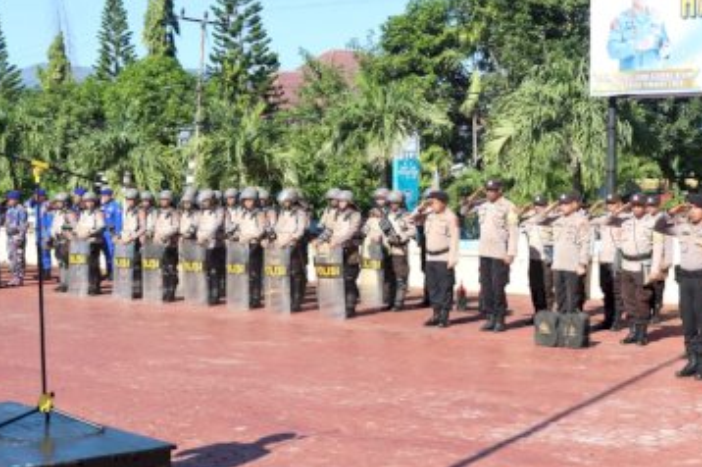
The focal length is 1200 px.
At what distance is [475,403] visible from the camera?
33.7ft

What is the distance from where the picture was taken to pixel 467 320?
16.5 metres

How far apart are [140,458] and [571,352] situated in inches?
313

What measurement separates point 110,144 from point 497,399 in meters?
20.7

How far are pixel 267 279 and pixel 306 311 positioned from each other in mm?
777

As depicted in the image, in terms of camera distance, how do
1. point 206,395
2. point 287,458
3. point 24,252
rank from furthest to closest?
point 24,252
point 206,395
point 287,458

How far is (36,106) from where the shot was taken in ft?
134

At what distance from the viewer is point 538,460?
318 inches

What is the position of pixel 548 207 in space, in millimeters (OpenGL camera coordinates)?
(2711, 365, -16406)

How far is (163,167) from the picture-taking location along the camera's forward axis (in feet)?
92.0

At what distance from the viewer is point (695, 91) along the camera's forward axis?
1713 cm

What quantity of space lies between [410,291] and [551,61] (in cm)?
746

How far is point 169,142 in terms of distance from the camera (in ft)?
107

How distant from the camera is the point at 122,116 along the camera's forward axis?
3241 cm

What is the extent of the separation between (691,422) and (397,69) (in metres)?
31.9

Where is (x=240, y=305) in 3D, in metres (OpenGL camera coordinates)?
(-1.62, -1.06, -18.16)

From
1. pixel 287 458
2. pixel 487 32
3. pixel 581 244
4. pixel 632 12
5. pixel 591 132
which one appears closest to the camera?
pixel 287 458

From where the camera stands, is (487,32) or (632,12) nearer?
(632,12)

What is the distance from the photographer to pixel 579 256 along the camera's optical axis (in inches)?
565

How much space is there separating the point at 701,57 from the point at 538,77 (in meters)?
6.17

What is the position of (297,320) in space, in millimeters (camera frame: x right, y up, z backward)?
(-725, -1197, -16697)

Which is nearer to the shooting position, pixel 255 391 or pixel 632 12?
pixel 255 391

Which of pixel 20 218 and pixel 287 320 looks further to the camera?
pixel 20 218
